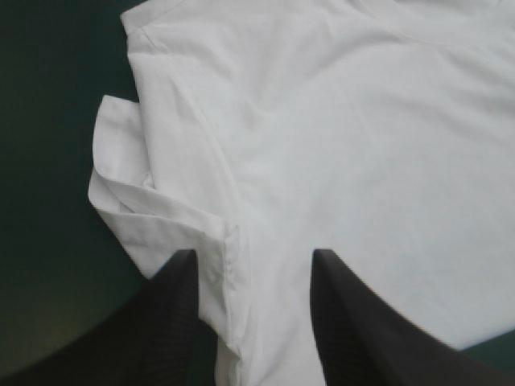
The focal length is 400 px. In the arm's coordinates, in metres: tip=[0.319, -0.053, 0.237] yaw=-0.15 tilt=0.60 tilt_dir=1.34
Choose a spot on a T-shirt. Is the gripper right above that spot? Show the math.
T-shirt: pixel (294, 128)
Spot straight below the gripper: (246, 273)
Error right in the image ≈ 0.039 m
Error up in the image ≈ 0.106 m
Image right, in the arm's axes = (cos(yaw), sin(yaw)) = (cos(-0.15), sin(-0.15)) = (0.989, -0.149)
Image up, in the arm's axes = (-sin(yaw), cos(yaw)) = (0.149, 0.989)
Move = error right × image right + error up × image up = 0.039 × (0.989, -0.149) + 0.106 × (0.149, 0.989) = (0.054, 0.099) m
New position = tip + move = (0.319, -0.053) + (0.054, 0.099) = (0.373, 0.046) m
Length of the move = √(0.054² + 0.099²) = 0.113 m
Lined up (within 0.02 m)? 0.113 ≥ 0.02, so no
